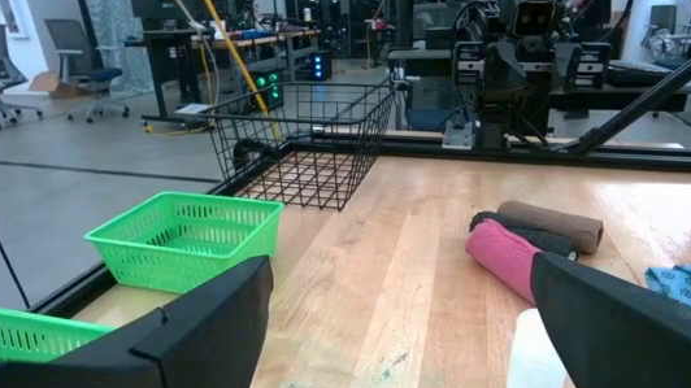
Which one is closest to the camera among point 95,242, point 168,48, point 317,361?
point 317,361

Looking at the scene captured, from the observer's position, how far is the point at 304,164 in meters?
0.702

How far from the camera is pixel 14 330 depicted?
286mm

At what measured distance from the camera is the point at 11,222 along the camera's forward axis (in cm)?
254.6

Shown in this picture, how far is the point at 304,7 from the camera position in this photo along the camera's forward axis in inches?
199.72

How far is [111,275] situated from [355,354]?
9.89 inches

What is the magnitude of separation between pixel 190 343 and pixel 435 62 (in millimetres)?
1104

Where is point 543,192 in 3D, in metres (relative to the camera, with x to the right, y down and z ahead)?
(0.278, -0.002, 0.576)

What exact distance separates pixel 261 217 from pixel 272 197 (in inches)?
5.85

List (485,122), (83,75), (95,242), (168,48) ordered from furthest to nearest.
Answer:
(83,75) > (168,48) > (485,122) > (95,242)

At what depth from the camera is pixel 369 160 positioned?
713 millimetres

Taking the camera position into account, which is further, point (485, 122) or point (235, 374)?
point (485, 122)

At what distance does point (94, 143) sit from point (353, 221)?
4.260 metres

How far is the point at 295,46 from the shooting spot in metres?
5.565

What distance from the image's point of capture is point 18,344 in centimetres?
28.9

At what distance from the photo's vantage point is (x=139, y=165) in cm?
339.8

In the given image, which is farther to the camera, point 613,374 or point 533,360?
point 533,360

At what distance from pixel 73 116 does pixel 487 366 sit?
5778 mm

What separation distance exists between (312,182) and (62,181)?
320.2 cm

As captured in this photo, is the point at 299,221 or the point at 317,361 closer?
the point at 317,361

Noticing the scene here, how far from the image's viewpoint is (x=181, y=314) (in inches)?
2.86

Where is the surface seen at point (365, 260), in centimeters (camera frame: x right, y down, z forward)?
(2.1, 6.8, 43.4)

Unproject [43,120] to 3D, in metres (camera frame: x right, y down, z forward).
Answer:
(-3.444, -0.845, 4.917)
